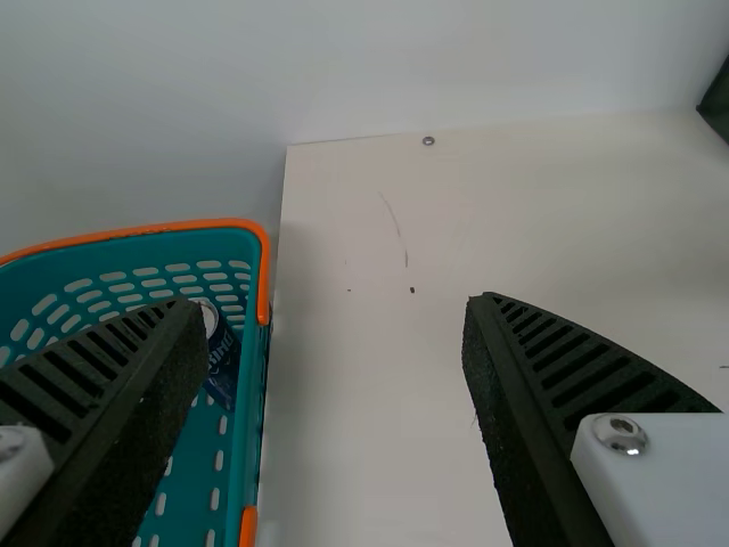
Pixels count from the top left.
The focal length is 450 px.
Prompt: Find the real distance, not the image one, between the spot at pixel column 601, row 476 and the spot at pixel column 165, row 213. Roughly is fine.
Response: 26 inches

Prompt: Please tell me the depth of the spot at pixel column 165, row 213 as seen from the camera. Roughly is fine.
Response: 24 inches

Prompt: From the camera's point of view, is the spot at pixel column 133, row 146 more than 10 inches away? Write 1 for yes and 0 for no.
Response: 1

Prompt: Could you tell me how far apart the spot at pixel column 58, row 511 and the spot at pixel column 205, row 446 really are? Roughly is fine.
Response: 18 inches

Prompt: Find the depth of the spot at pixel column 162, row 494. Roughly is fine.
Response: 18 inches

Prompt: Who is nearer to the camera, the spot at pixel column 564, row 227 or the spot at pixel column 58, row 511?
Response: the spot at pixel column 58, row 511

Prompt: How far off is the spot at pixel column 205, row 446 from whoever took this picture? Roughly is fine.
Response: 19 inches

